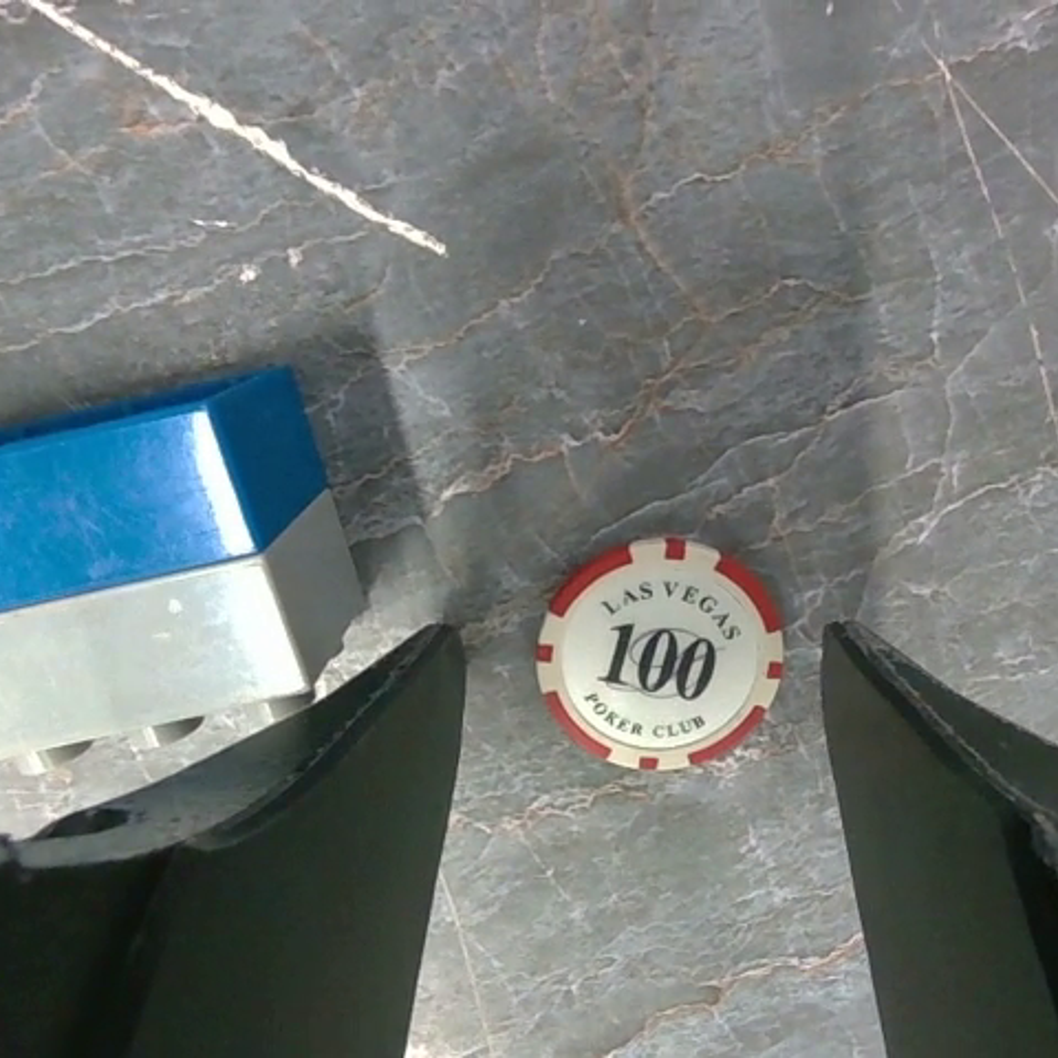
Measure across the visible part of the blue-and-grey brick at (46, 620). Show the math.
Physical size ~ 4.0 cm
Edges: (4, 433), (74, 745)
Size in pixels = sqrt((74 - 4)**2 + (745 - 433)**2) = 320 px
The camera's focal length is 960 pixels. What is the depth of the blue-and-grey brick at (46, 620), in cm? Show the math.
Distance = focal length * physical size / size in pixels = 960 * 4.0 / 320 = 12.0 cm
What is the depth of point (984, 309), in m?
0.144
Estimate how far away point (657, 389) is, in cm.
14.4
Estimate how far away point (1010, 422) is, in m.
0.149
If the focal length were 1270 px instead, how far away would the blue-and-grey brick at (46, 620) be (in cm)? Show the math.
Distance = focal length * physical size / size in pixels = 1270 * 4.0 / 320 = 15.9 cm
